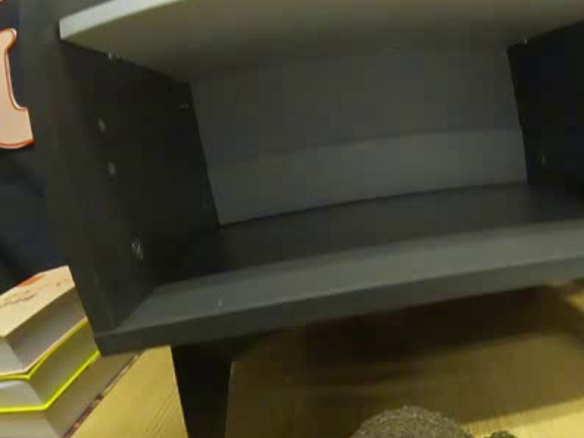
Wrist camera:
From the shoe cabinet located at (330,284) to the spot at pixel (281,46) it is 24.8 cm.
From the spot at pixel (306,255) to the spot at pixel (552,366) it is 19.9 cm.
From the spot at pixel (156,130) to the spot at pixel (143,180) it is 6.2 cm.
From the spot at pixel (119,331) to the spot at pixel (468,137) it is 38.7 cm.
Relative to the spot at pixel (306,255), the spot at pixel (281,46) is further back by 7.7 cm.
